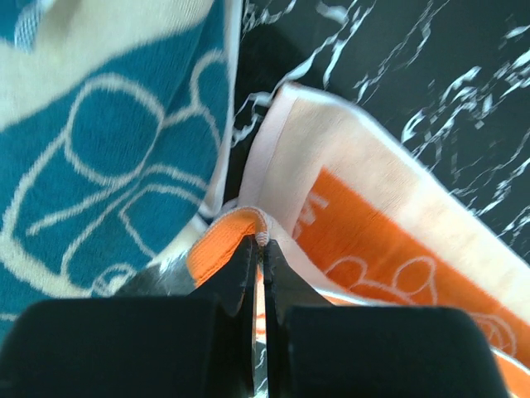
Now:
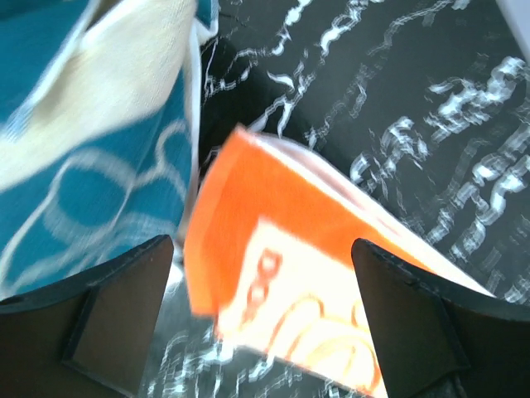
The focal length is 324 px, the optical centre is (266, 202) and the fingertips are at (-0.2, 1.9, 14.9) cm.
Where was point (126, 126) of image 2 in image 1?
[160, 38]
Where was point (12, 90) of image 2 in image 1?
out of view
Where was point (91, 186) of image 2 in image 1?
[119, 112]
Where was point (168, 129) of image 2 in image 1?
[205, 58]
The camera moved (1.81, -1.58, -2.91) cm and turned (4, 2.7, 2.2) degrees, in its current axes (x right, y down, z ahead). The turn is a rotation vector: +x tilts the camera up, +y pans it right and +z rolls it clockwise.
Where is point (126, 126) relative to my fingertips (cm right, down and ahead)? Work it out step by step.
In image 1: (160, 38)
Lens distortion: small
Corrected for the turn = (160, 38) rotated by (-4, -2.7, -2.2) degrees = (141, 67)
Disparity in y = 67 - 126 = -59 px
Pixels from centre = 67 - 202 = -135 px
Depth = (focal length · move down - pixels from centre · move ahead) / disparity = (324 · (-1.58) - (-135) · (-2.91)) / (-59) = (-511.92 - 392.85) / (-59) = -904.77 / (-59) = 15.3 cm
Right of the camera = (x - centre x) · depth / focal length = (126 - 266) · 15.3 / 324 = -6.6 cm
Down from the camera = (y - centre y) · depth / focal length = (126 - 202) · 15.3 / 324 = -3.6 cm
From the fingertips = (right, down, depth) - fingertips = (-6.6, -3.6, 15.3) - (-0.2, 1.9, 14.9) = (-6.4, -5.5, 0.4) cm
Would the fingertips close on that exact spot? no
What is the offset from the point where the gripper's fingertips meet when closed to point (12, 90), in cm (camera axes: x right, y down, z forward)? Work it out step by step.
In image 1: out of view, so can't triangulate
Depth by eye ≈ 15.0 cm
Right of the camera = (x - centre x) · depth / focal length = (12 - 266) · 15.0 / 324 = -11.8 cm
Down from the camera = (y - centre y) · depth / focal length = (90 - 202) · 15.0 / 324 = -5.2 cm
From the fingertips = (right, down, depth) - fingertips = (-11.8, -5.2, 15.0) - (-0.2, 1.9, 14.9) = (-11.6, -7.1, 0.1) cm
Would the fingertips close on that exact spot? no
